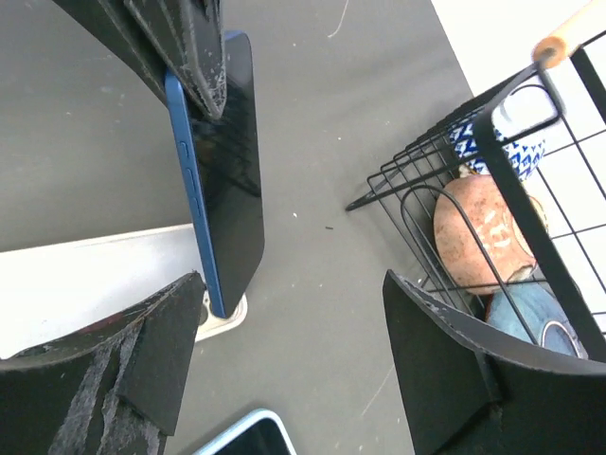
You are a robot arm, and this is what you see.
<question>Tell me the distance from the viewpoint to the phone @ (228, 161). [centimeters] Use a full sentence.</question>
<answer>Seen from the camera, the phone @ (228, 161) lies at a depth of 17.9 centimetres.</answer>
<question>Let me know the depth of the case @ (114, 282). [centimeters] Use a full sentence.</question>
<answer>By my estimate, the case @ (114, 282) is 22.6 centimetres from the camera.</answer>
<question>Who is nearer to the camera, the point at (250, 96) or the point at (453, 279)? Use a full sentence.</question>
<answer>Of the point at (453, 279) and the point at (250, 96), the one nearer the lens is the point at (250, 96).</answer>
<question>The point at (438, 251): more than 30 centimetres from the lens or not? Reply YES or NO.</question>
<answer>YES</answer>
<question>For the point at (396, 348) and the point at (258, 369), which is farther from the camera? Use a full sentence.</question>
<answer>Ranking the point at (396, 348) and the point at (258, 369) by depth, the farther comes out as the point at (258, 369).</answer>
<question>The point at (554, 329) is how far from the camera? [centimeters] Use a full sentence.</question>
<answer>In this image, the depth of the point at (554, 329) is roughly 41.7 centimetres.</answer>
<question>How much is the distance from the case @ (114, 282) to the phone @ (228, 161)? [centimeters] Use a full sentence.</question>
<answer>A straight line from the case @ (114, 282) to the phone @ (228, 161) would be 11.3 centimetres long.</answer>
<question>What depth would a depth sensor at the camera report for the point at (549, 282)? [centimeters] Use a full sentence.</question>
<answer>The range from the camera to the point at (549, 282) is 24.1 centimetres.</answer>
